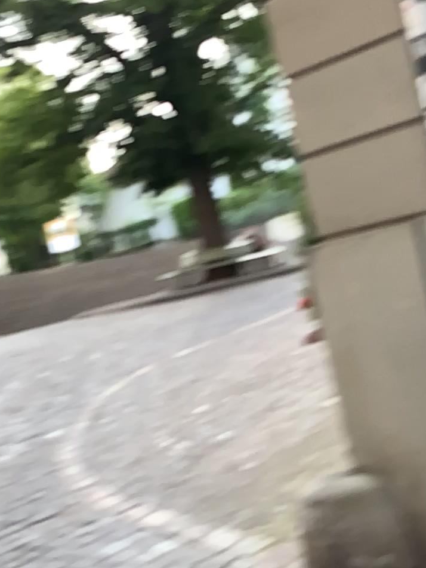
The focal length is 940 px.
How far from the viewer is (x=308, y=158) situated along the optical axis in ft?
12.1

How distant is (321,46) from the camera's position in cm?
356

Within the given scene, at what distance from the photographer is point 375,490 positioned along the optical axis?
11.9 feet

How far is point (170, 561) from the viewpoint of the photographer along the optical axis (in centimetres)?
431

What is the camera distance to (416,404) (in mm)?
3504

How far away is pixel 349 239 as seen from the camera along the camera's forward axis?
3.62 metres

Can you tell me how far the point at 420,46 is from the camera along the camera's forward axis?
3.21 metres

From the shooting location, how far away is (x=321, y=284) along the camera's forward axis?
3712 mm
